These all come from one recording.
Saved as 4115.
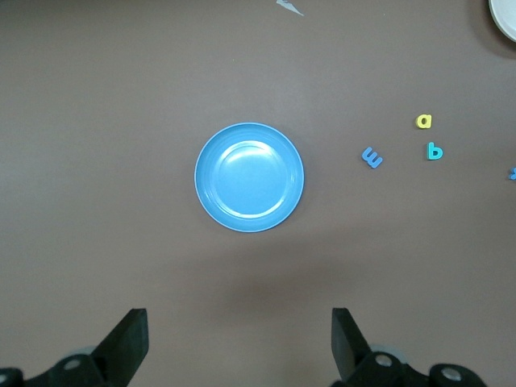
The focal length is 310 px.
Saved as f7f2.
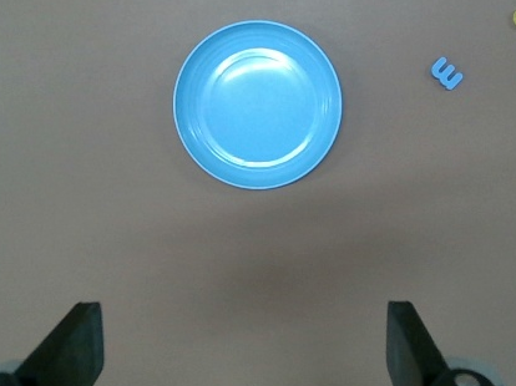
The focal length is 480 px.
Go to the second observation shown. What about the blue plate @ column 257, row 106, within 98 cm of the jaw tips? Yep.
